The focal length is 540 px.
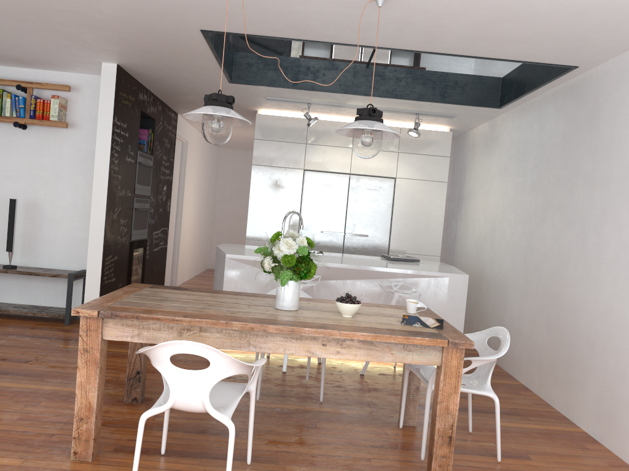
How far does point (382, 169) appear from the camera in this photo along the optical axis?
261 inches

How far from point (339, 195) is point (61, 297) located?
130 inches

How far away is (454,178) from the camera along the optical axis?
7.29 meters

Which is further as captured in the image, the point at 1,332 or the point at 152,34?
the point at 1,332

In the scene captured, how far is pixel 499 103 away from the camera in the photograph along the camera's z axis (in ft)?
17.8

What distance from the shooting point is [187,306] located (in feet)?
9.35

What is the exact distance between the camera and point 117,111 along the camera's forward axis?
5137 mm

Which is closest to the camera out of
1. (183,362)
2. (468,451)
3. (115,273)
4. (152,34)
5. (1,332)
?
(468,451)

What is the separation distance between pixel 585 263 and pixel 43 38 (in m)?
4.51

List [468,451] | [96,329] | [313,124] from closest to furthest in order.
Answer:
[96,329], [468,451], [313,124]

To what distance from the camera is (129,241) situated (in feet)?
19.1

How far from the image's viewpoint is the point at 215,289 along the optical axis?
16.7 ft

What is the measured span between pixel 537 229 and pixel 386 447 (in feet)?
8.11

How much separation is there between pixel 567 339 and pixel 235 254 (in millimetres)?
2714

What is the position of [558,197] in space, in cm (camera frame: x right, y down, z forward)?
(192, -30, 429)

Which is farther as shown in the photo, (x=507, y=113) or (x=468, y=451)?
(x=507, y=113)

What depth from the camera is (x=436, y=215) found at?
6674 millimetres

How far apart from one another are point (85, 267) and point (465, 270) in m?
4.25

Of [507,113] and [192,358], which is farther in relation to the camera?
[507,113]

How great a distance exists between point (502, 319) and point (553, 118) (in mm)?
1913

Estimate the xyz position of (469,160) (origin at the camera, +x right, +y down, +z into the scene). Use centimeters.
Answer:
(191, -92, 670)

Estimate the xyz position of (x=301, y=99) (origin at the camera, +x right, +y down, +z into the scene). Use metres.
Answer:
(-0.13, -1.46, 5.83)

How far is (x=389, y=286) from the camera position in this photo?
4804 millimetres
